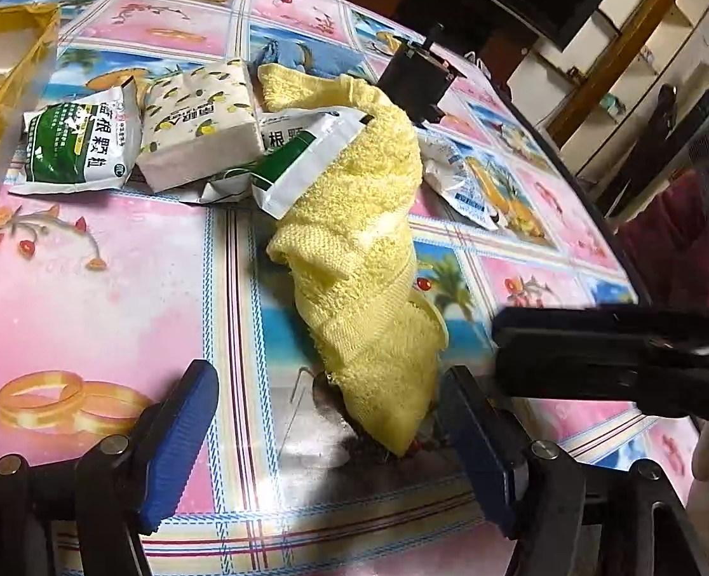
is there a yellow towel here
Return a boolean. true
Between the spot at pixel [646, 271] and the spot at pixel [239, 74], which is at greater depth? the spot at pixel [646, 271]
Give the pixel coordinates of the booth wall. I can't find the booth wall in this picture.
